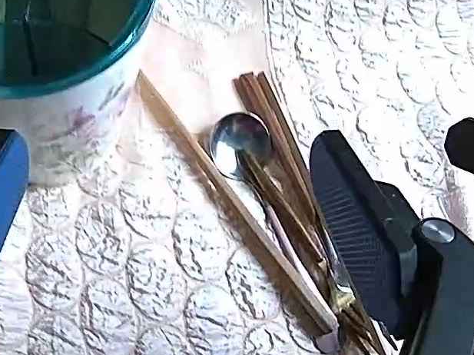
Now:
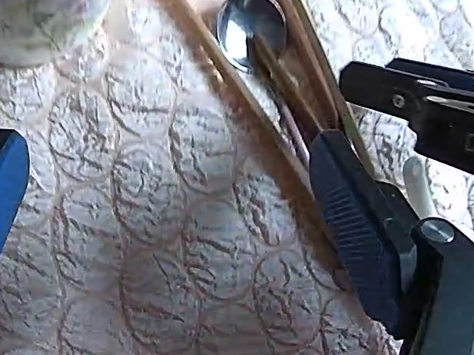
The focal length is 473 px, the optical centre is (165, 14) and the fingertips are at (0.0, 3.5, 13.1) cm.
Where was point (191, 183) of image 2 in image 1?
[190, 273]
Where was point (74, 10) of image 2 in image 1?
[90, 146]
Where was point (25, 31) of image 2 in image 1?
[53, 163]
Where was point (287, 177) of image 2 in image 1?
[271, 264]
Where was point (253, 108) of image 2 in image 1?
[241, 211]
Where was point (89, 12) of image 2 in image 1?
[102, 146]
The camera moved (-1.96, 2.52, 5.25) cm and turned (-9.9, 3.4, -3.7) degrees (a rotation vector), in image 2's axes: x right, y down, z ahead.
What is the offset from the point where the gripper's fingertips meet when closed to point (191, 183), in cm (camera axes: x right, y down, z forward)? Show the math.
Match in image 1: (190, 273)
Lens distortion: large, but it mostly cancels out here
Corrected for the turn = (190, 273) rotated by (9.9, -3.4, 3.7) degrees = (148, 175)
Parallax in x = 148 - 191 = -43 px
Pixels from centre = 148 - 165 = -17 px
Depth = (focal length × move right - pixels from centre × move ahead) / parallax = (473 × (-1.96) - (-17) × 5.25) / (-43) = (-927.08 - (-89.25)) / (-43) = -837.83 / (-43) = 19.5 cm
Right of the camera ≈ 1.1 cm
Down from the camera ≈ 7.3 cm
From the fingertips = (right, down, depth) - fingertips = (1.1, 7.3, 19.5) - (0.0, 3.5, 13.1) = (1.1, 3.8, 6.4) cm
If I closed now, would that point be between the fingertips? no
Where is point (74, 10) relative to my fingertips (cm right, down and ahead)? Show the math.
Match in image 1: (90, 146)
Lens distortion: too large to triangulate
Depth ≈ 18.6 cm
Right of the camera = (x - centre x) × depth / focal length = (74 - 165) × 18.6 / 473 = -3.6 cm
Down from the camera = (y - centre y) × depth / focal length = (10 - 14) × 18.6 / 473 = -0.2 cm
From the fingertips = (right, down, depth) - fingertips = (-3.6, -0.2, 18.6) - (0.0, 3.5, 13.1) = (-3.6, -3.7, 5.5) cm
If I closed now, would that point be between the fingertips? no
